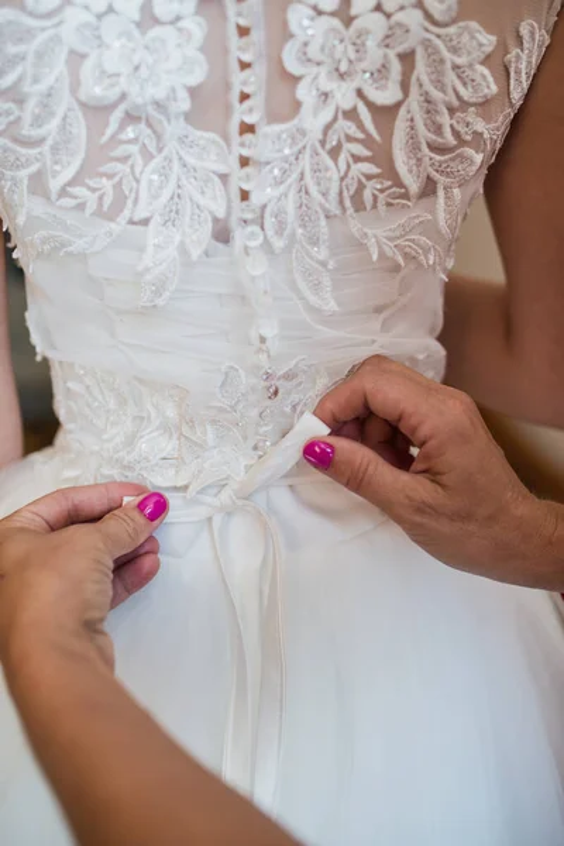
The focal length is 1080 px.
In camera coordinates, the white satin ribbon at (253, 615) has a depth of 74.4 centimetres.
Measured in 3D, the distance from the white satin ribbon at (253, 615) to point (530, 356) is 34.5 centimetres.
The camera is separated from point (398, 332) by 78.4 centimetres.
